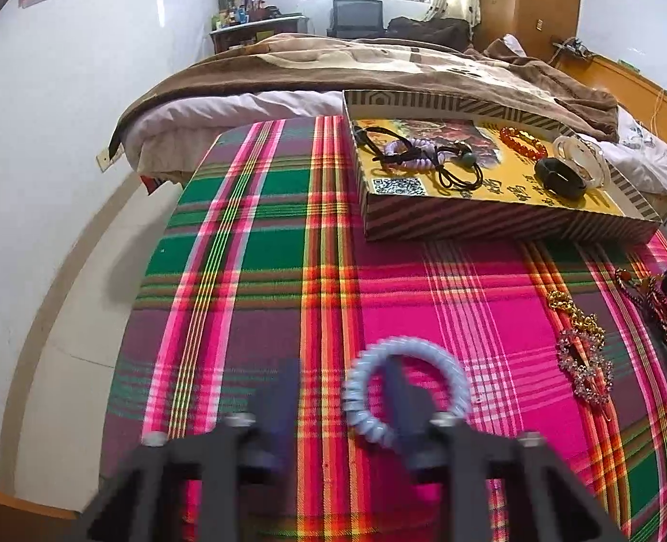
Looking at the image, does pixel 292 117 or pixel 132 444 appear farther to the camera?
pixel 292 117

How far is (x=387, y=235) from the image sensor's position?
0.175 m

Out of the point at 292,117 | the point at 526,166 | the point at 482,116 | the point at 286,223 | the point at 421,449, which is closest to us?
the point at 421,449

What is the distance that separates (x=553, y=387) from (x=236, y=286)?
0.593 ft

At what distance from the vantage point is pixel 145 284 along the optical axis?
0.536 feet

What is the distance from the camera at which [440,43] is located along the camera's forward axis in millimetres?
1679

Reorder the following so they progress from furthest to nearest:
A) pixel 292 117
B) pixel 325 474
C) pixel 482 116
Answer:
pixel 292 117
pixel 482 116
pixel 325 474

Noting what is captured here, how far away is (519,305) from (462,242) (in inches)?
2.22

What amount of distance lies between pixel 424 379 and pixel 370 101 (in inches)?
12.42

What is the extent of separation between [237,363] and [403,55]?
4.102 feet

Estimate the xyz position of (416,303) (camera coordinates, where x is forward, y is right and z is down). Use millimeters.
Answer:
(149, 43, 17)

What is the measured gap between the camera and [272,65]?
671mm

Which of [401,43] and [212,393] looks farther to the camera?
[401,43]

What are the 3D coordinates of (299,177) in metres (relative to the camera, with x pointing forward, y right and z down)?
(0.233, -0.028, -0.077)

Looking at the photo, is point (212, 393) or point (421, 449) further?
point (212, 393)

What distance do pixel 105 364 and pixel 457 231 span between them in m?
0.942

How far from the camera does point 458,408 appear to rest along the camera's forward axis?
10.6 cm

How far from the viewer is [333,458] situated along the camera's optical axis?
101 millimetres

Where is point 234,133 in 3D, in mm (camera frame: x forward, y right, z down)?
(312, -119, -164)

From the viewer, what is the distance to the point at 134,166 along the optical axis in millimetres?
604

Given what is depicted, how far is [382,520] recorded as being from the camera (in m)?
0.082

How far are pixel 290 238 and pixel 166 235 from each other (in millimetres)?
98

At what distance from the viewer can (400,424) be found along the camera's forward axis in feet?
0.262
